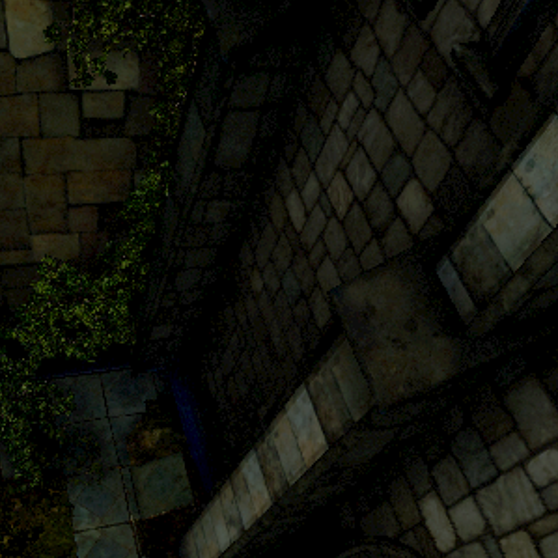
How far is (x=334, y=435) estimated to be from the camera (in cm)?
419

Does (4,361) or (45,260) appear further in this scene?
(4,361)

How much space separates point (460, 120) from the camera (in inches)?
166

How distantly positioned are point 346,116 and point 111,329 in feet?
15.6

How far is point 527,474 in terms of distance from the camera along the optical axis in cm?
364

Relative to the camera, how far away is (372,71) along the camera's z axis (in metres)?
5.06

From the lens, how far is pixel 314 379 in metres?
4.44

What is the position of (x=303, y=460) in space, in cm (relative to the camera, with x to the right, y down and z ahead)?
(19, 144, 457)

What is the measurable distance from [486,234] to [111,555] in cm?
626

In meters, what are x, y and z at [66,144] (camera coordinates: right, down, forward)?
(-2.31, -1.38, 6.60)

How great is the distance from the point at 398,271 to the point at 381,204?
3.97 feet

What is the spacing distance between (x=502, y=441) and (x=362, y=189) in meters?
2.30

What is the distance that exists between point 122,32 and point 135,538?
19.2 ft

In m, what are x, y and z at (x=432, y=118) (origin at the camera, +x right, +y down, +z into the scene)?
(1.00, -1.02, 4.46)

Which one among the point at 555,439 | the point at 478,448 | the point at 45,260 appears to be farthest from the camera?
the point at 45,260

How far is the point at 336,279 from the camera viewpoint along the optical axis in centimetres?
549

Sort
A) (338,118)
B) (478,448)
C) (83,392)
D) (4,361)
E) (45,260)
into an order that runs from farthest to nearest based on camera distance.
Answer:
(83,392), (4,361), (45,260), (338,118), (478,448)

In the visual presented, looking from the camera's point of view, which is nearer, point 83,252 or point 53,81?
point 53,81

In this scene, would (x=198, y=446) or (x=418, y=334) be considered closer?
(x=418, y=334)

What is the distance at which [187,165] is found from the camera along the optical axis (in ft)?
21.9

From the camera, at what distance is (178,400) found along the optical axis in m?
8.84

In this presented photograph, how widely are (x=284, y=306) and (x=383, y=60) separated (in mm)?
2450

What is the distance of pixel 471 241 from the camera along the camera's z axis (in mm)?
3474
